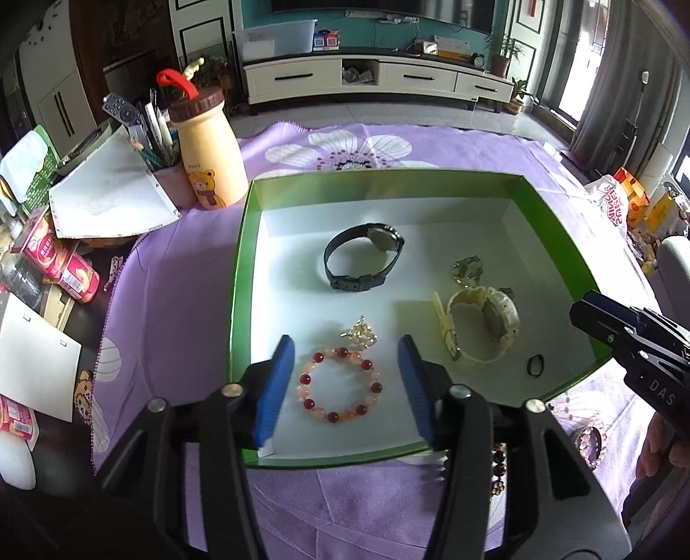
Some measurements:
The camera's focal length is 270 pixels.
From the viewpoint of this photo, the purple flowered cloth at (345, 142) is 37.8 cm away.
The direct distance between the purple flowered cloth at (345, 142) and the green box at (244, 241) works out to 28.4 cm.
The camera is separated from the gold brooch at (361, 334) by 19.1 cm.
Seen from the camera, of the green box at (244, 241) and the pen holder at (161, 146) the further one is the pen holder.
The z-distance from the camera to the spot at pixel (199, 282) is 23.1 cm.
